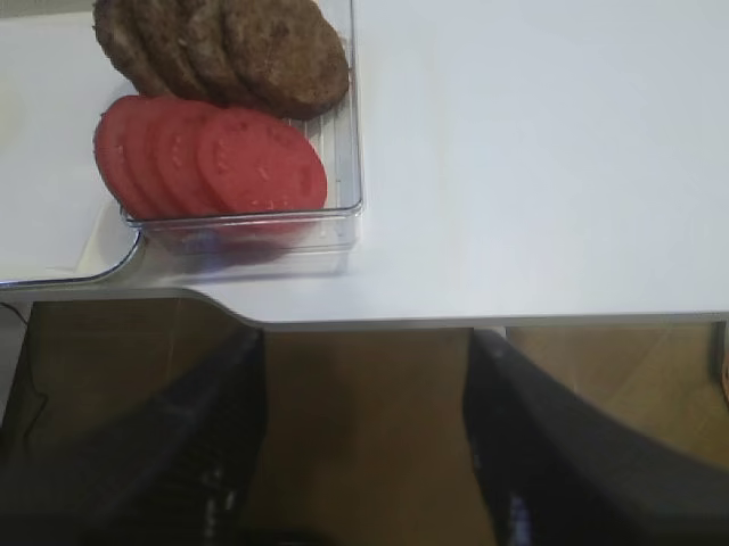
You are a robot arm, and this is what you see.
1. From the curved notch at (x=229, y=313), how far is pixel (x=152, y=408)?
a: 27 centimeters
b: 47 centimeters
a
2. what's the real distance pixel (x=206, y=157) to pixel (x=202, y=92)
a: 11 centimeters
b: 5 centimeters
b
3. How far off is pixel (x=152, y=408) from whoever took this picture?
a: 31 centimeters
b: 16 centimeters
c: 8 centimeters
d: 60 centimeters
c
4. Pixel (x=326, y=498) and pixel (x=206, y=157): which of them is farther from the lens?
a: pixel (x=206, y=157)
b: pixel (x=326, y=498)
b
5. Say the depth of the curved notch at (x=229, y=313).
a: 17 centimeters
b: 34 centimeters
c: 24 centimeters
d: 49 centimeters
b
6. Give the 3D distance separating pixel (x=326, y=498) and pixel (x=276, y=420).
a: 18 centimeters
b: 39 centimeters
a
